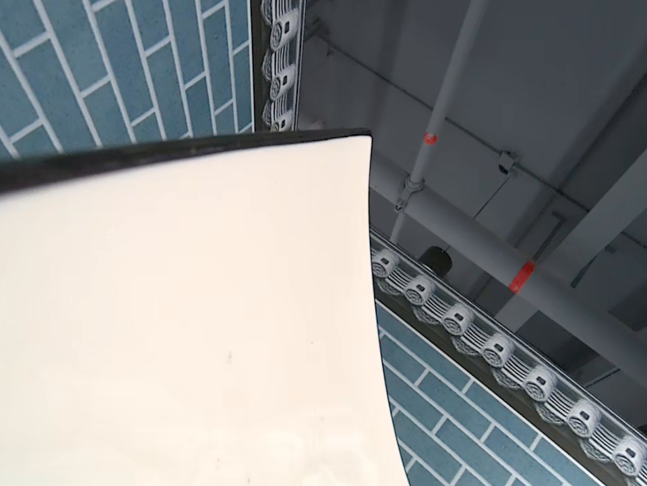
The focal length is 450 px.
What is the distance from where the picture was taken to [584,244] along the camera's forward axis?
7.991ft

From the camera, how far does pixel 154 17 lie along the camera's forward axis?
1.712ft

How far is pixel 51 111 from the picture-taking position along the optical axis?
1.540 feet

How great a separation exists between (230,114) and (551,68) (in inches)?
92.67

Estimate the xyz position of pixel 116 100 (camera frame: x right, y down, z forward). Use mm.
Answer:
(-236, -144, 528)

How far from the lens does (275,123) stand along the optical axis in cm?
79.0

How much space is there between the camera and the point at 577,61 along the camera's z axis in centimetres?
248.7

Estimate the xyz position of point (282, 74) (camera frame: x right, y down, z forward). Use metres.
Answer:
(-0.068, -0.230, 0.741)

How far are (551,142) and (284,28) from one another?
253.5cm

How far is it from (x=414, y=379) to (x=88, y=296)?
71.9 cm

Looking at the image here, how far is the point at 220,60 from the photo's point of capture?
2.083ft

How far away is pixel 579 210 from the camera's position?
2.964 meters

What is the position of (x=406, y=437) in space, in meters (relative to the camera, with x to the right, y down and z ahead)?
(0.125, 0.282, 0.669)

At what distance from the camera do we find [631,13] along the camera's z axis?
7.362ft

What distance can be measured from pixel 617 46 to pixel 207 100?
233.0 centimetres

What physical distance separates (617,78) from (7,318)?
2852 millimetres

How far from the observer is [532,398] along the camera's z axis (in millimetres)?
731

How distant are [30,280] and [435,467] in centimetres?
70.7
